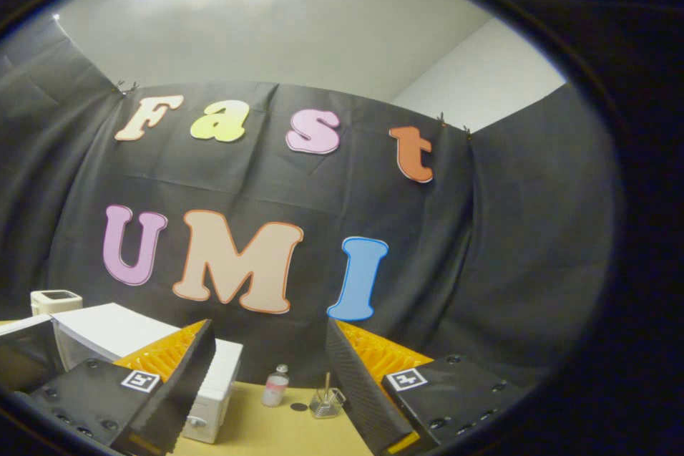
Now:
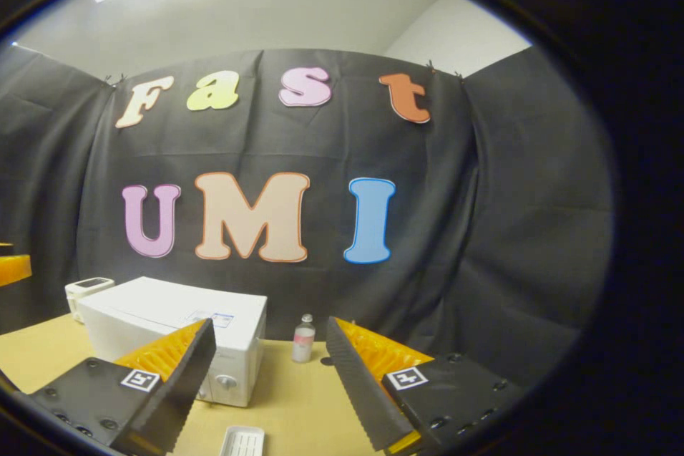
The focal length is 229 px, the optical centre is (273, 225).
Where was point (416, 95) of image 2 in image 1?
[423, 152]
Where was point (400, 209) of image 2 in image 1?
[389, 270]
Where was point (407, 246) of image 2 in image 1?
[391, 306]
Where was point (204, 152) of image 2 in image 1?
[199, 186]
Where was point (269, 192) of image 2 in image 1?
[259, 241]
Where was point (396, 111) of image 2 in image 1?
[400, 168]
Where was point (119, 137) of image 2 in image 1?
[116, 150]
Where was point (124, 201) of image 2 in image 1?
[106, 220]
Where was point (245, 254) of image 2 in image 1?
[224, 299]
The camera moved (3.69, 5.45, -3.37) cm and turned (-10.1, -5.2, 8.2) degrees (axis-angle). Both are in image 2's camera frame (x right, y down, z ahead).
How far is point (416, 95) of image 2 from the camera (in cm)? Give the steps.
Match in image 1: (423, 152)
Lens distortion: too large to triangulate
Depth by eye ≈ 72.1 cm
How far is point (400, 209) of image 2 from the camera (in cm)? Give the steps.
Match in image 1: (389, 270)
Lens distortion: too large to triangulate
Depth by eye ≈ 79.6 cm
